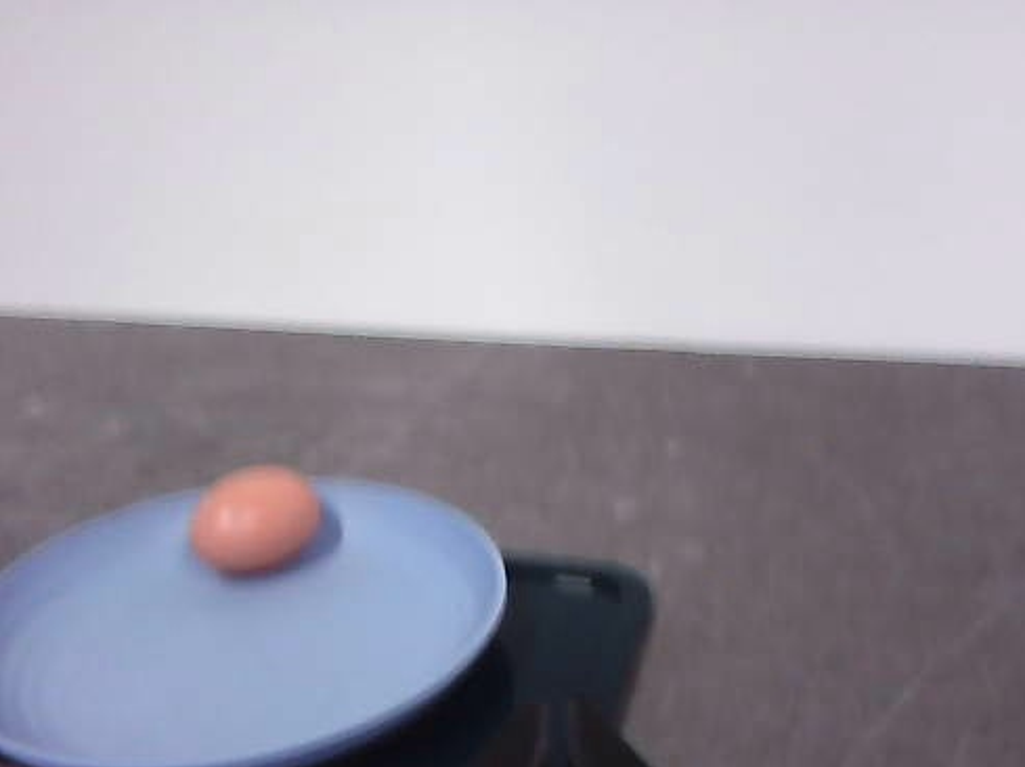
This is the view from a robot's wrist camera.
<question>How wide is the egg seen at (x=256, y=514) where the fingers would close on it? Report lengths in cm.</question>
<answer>My estimate is 5.2 centimeters.</answer>
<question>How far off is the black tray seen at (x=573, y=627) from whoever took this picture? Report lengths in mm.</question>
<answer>It's 385 millimeters away.</answer>
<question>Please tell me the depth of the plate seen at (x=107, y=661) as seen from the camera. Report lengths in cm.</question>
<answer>I'd estimate 35.9 centimeters.</answer>
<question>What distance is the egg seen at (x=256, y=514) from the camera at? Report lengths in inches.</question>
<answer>Approximately 15.8 inches.</answer>
